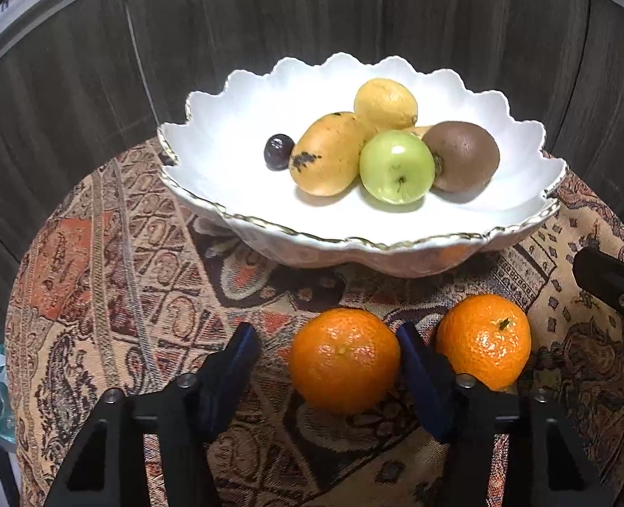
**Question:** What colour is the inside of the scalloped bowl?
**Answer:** The inside of the bowl is white.

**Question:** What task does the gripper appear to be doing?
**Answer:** Picking up an orange fruit

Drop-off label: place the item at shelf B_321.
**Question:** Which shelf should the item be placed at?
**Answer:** Shelf B_321

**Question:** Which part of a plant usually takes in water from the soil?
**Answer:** The roots

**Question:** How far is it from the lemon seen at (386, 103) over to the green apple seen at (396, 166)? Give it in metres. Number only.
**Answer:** 0.090

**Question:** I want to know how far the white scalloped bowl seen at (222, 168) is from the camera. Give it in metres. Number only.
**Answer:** 0.186

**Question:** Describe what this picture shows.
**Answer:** A dark two-fingered gripper reaches around an orange citrus fruit on a patterned cloth, with another one beside it and a bowl of assorted fruit behind.

